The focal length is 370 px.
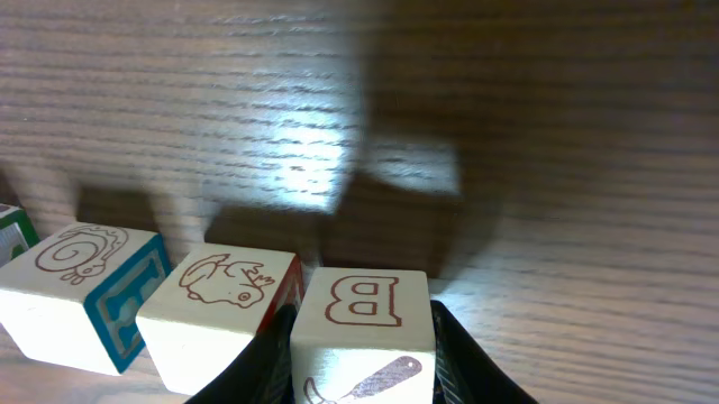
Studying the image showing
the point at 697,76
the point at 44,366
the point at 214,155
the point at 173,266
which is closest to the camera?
the point at 697,76

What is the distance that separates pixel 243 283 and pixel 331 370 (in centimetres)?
3.2

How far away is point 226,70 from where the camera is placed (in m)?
0.079

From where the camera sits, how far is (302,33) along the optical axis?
7.3cm

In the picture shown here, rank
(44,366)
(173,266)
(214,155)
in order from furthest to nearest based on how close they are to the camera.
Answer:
1. (44,366)
2. (173,266)
3. (214,155)

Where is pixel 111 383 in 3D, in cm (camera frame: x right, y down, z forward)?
(-11.2, 8.4, 16.5)

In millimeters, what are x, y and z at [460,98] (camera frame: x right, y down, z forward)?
(21, -21, 73)

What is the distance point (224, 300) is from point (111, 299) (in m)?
0.033

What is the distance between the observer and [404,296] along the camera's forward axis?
0.085 metres

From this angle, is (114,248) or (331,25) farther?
(114,248)

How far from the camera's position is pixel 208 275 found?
0.306ft

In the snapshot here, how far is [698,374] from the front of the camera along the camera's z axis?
0.098 meters

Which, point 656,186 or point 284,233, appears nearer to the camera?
point 656,186

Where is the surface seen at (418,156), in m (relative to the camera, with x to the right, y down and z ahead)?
(0.014, -0.010, 0.082)

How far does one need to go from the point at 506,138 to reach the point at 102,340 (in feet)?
0.355

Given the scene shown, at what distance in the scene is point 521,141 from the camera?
75 millimetres

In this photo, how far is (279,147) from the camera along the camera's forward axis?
0.087 metres

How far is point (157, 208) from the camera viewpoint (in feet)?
0.340

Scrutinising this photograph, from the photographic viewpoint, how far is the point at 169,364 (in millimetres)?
88

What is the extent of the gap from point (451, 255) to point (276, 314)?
0.149 ft

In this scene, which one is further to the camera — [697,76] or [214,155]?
[214,155]

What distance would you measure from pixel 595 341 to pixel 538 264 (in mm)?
32

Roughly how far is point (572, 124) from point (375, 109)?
0.039 metres
